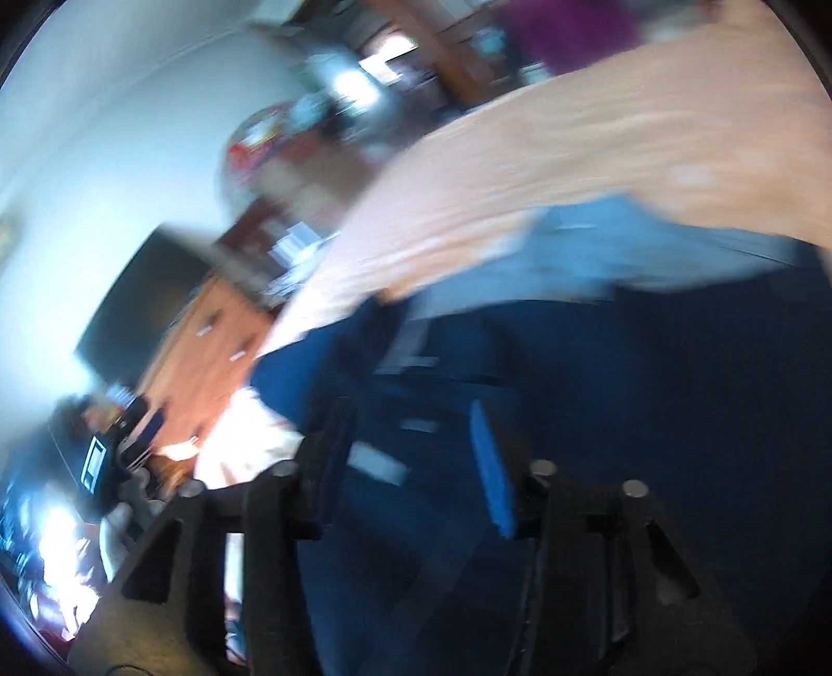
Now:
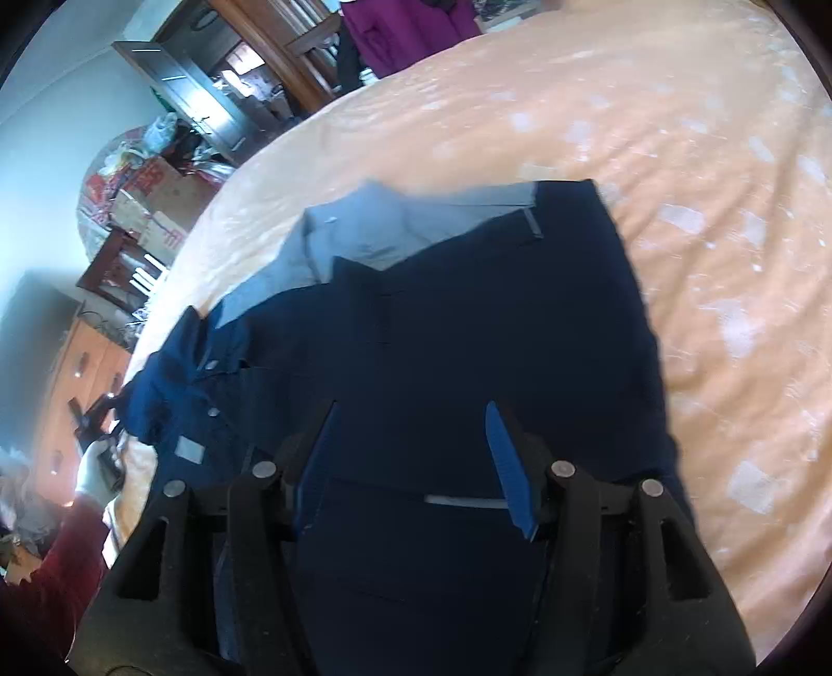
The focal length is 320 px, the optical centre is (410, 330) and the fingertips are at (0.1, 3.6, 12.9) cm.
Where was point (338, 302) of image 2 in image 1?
[620, 328]
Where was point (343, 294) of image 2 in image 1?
[625, 320]
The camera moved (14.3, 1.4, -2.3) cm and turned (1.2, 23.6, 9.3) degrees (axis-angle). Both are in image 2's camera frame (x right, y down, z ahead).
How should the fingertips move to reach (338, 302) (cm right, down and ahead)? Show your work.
Match in image 1: (620, 328)
Lens distortion: too large to triangulate
Estimated depth: about 29.9 cm
Right of the camera = (x - centre x) * depth / focal length = (338 - 410) * 29.9 / 320 = -6.7 cm
Down from the camera = (y - centre y) * depth / focal length = (302 - 330) * 29.9 / 320 = -2.6 cm
From the fingertips = (right, down, depth) - fingertips = (-6.7, -2.6, 29.9) - (0.1, 3.6, 12.9) = (-6.8, -6.2, 17.0) cm
Between the fingers? no
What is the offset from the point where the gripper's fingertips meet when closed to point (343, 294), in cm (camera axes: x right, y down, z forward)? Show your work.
Match in image 1: (625, 320)
Lens distortion: too large to triangulate
Estimated depth: about 30.0 cm
Right of the camera = (x - centre x) * depth / focal length = (343 - 410) * 30.0 / 320 = -6.3 cm
Down from the camera = (y - centre y) * depth / focal length = (294 - 330) * 30.0 / 320 = -3.4 cm
From the fingertips = (right, down, depth) - fingertips = (-6.3, -3.4, 30.0) - (0.1, 3.6, 12.9) = (-6.4, -7.0, 17.1) cm
Between the fingers? no
